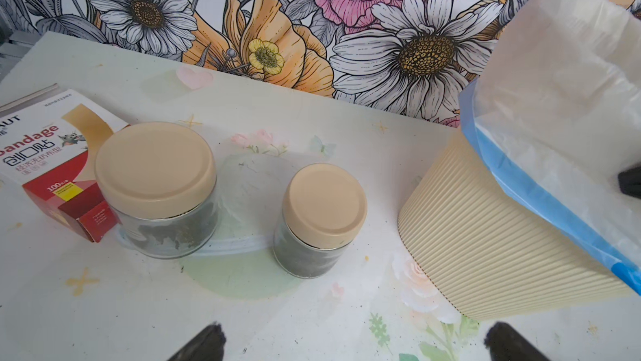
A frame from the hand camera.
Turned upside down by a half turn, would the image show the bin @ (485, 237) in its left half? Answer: yes
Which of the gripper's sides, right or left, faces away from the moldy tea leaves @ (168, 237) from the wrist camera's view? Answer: right
